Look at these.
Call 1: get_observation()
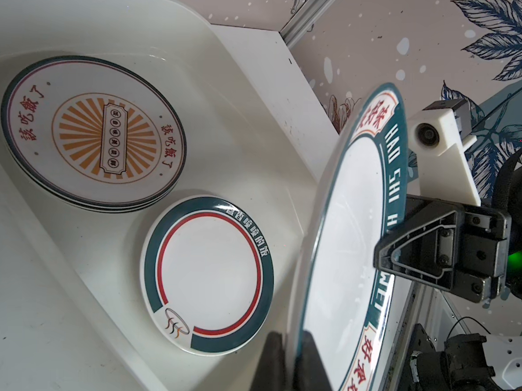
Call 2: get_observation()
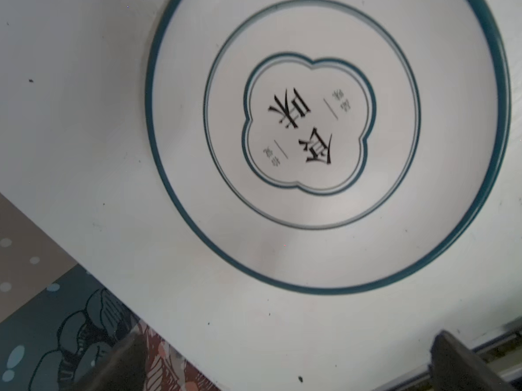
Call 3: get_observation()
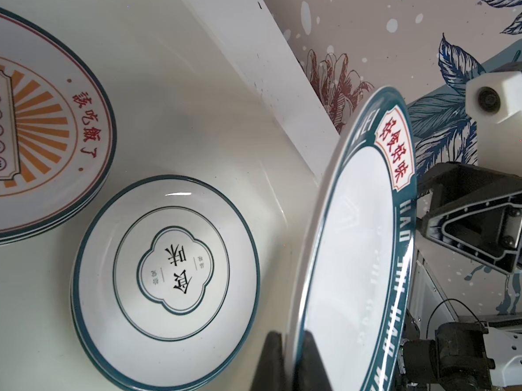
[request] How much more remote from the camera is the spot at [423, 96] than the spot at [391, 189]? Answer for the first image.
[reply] 485 mm
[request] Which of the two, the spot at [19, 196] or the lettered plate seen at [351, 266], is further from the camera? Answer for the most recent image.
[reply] The spot at [19, 196]
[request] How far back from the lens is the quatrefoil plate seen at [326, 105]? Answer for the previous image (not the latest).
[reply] 154 mm
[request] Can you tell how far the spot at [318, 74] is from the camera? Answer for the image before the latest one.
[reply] 149 mm
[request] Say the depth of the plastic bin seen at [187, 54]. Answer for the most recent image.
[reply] 346 mm
